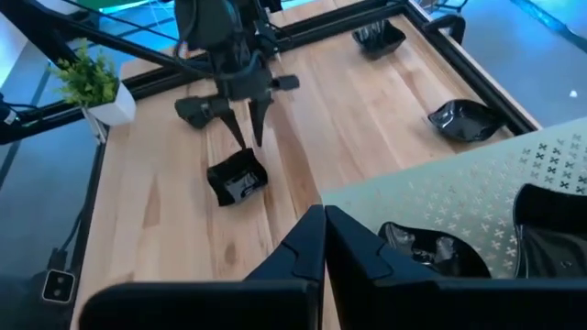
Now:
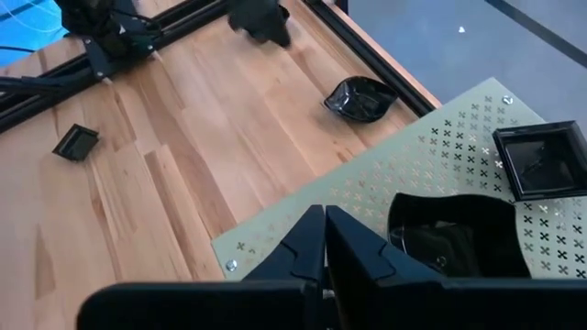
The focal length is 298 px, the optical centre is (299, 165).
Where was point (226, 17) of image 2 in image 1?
[345, 34]
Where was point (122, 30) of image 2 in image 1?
[257, 32]
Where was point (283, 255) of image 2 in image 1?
on the gripper
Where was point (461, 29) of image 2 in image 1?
[573, 92]
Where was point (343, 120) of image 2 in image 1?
[443, 137]
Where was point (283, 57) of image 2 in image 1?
[392, 74]
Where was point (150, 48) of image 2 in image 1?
[276, 49]
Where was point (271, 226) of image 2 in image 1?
[377, 192]
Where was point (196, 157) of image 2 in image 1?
[296, 143]
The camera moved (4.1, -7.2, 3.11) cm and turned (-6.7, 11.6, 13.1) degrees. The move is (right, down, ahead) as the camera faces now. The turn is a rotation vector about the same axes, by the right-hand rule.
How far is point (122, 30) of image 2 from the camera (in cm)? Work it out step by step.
In image 1: (257, 32)
Lens distortion: small
With the camera's turn undone = (257, 32) rotated by (6.7, -11.6, -13.1) degrees = (150, 0)
Shift in y = 0 − 30 = -30 px
Pixels from centre = 0 − 165 = -165 px
Depth = (focal length × move down − pixels from centre × move ahead) / shift = (298 × (-7.2) − (-165) × 3.11) / (-30) = (-2145.6 − (-513.15)) / (-30) = -1632.45 / (-30) = 54.4 cm
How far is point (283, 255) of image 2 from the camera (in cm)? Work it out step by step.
In image 1: it moves with the camera, so can't triangulate
Depth by eye ≈ 6.8 cm
